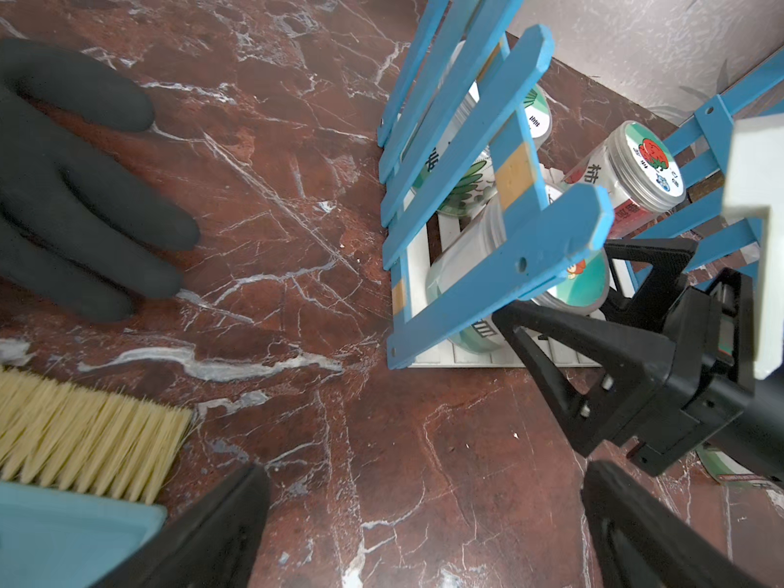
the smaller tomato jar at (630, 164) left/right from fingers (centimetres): right by 17.4
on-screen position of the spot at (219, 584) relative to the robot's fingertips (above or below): below
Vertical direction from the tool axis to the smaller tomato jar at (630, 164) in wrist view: up
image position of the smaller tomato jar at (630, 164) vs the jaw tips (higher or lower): higher
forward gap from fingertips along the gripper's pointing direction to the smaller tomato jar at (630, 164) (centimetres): 23.0
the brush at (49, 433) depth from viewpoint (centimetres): 14.1
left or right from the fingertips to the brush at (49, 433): left
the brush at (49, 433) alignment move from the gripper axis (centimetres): left by 16.1, down by 2.7
